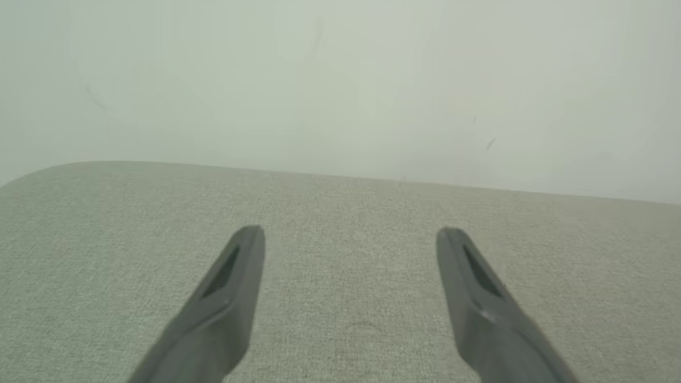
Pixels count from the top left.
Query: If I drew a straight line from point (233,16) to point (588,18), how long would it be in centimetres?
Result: Measured point to point, point (233,16) and point (588,18) are 46 centimeters apart.
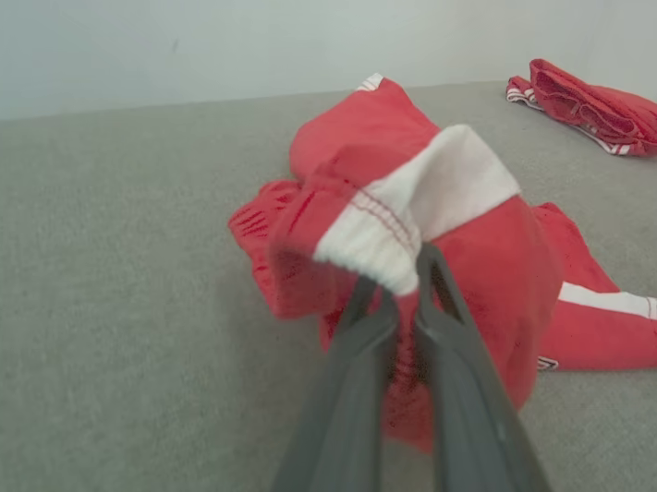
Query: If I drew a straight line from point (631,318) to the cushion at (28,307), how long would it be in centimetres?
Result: Measured point to point, point (631,318) and the cushion at (28,307) are 27 centimeters apart.
